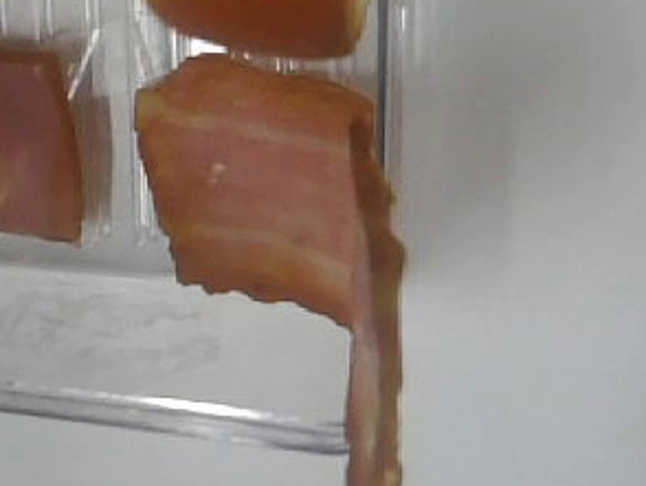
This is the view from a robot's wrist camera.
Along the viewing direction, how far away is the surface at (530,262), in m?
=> Roughly 0.216 m.
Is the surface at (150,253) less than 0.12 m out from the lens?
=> No
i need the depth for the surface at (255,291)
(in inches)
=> Its depth is about 8.9 in.
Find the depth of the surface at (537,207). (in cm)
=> I'd say 21.2 cm.
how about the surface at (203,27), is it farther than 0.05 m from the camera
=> Yes
